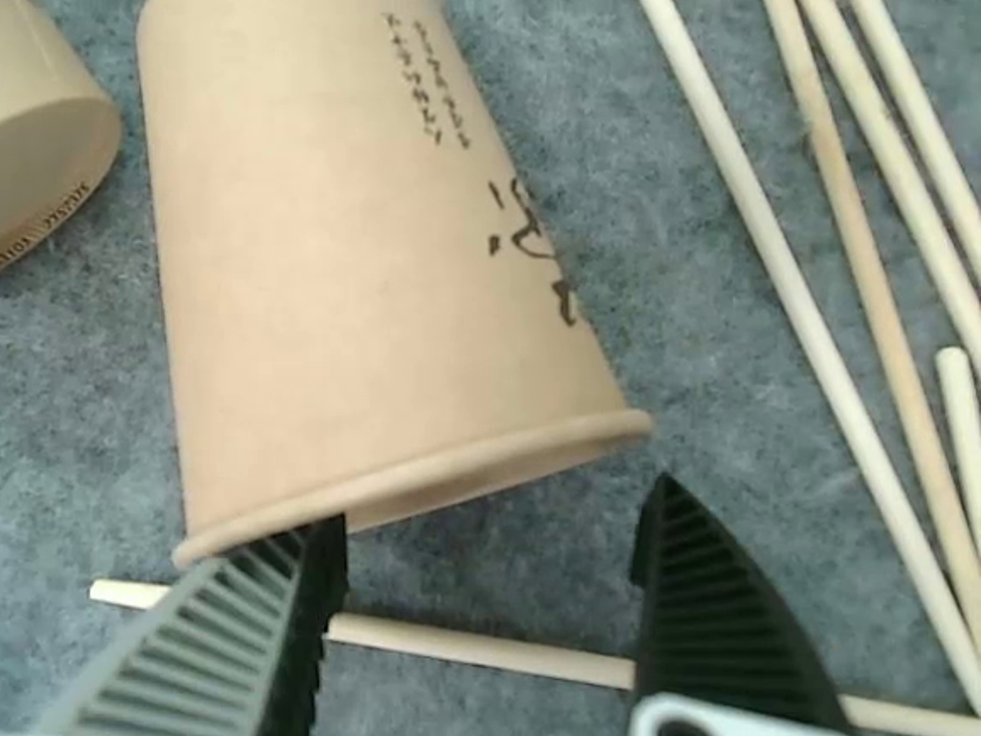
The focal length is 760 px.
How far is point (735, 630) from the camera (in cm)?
9.1
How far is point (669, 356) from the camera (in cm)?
16.9
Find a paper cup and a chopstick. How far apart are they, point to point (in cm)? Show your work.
Paper cup: pixel (338, 277), depth ≈ 10.1 cm
Chopstick: pixel (472, 652), depth ≈ 16.0 cm
Offset in the image plane ≈ 7.2 cm
Depth offset = 16.0 - 10.1 = 5.9 cm
Total distance = √(offset in the image plane² + depth offset²) = √(7.2² + 5.9²) = 9.3 cm
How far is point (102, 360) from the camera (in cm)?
16.5
